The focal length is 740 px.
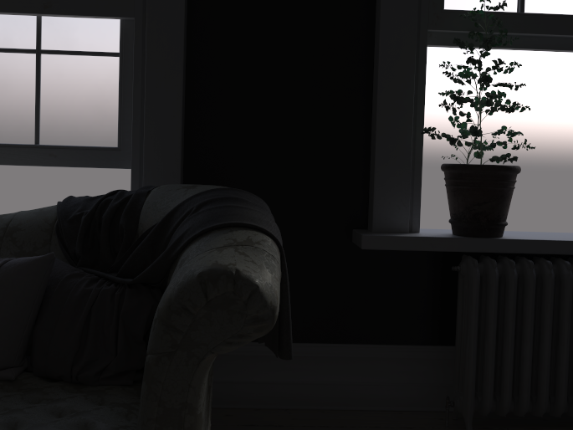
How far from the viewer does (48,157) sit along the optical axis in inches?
141

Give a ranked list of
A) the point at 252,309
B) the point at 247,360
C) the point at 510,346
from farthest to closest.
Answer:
the point at 247,360, the point at 510,346, the point at 252,309

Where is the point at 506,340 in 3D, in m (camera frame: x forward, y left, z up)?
(3.44, -1.01, -0.58)

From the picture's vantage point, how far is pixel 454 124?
3.66 meters

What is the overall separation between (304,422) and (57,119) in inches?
74.4

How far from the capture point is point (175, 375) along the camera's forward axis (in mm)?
2048

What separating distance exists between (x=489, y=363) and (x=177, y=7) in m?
2.21

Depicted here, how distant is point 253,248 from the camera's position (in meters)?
2.23

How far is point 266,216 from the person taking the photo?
251 centimetres

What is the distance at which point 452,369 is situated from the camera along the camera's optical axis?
3798 mm

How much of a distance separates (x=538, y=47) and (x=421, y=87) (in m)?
0.63

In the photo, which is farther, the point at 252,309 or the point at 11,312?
the point at 11,312

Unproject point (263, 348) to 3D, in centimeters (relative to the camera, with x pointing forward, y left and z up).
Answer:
(375, 11, -67)

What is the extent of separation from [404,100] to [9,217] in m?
1.88

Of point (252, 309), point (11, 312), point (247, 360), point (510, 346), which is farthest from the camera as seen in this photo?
point (247, 360)

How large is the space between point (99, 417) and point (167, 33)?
192cm

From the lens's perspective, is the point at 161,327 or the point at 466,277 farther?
the point at 466,277

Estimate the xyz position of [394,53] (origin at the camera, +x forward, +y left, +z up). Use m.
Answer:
(3.55, -0.52, 0.78)

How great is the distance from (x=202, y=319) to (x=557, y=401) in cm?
216

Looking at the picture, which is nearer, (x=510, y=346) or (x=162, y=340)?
(x=162, y=340)

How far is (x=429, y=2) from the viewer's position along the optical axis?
357 centimetres

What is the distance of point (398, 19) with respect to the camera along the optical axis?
354 centimetres

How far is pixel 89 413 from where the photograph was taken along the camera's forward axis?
2.26m
